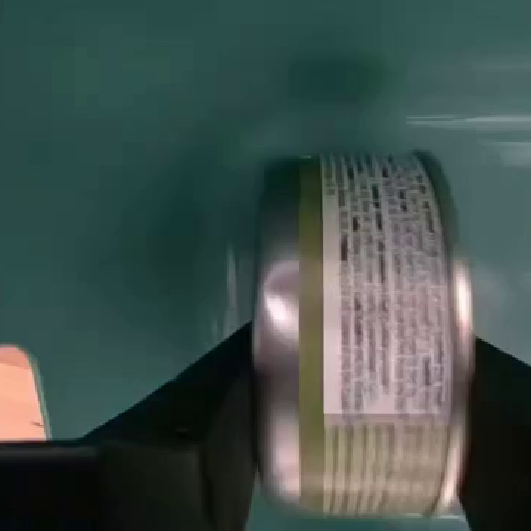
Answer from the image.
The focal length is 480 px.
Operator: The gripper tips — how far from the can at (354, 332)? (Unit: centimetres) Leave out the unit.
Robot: 3.7
